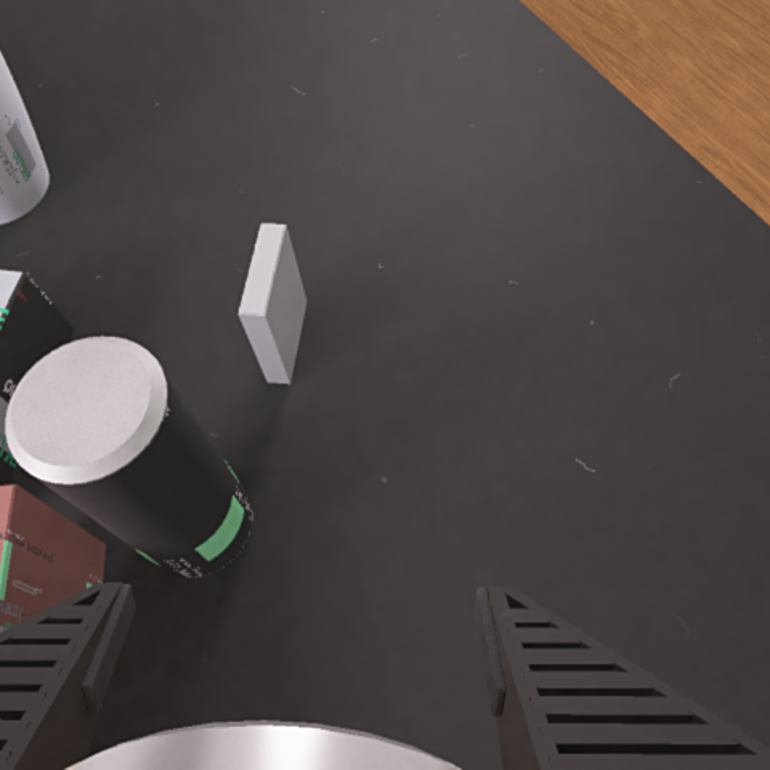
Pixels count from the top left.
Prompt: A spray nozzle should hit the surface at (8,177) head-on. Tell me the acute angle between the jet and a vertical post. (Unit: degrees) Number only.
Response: 80

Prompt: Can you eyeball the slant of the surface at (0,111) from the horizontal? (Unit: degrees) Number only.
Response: 83

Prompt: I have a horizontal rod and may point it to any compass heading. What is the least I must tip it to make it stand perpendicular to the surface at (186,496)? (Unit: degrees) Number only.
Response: 0

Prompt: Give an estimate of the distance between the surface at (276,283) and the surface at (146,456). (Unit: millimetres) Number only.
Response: 132

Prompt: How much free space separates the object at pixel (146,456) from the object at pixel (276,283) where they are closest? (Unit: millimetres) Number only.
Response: 55

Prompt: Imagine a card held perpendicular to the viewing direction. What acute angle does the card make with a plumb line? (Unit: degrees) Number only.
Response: 62

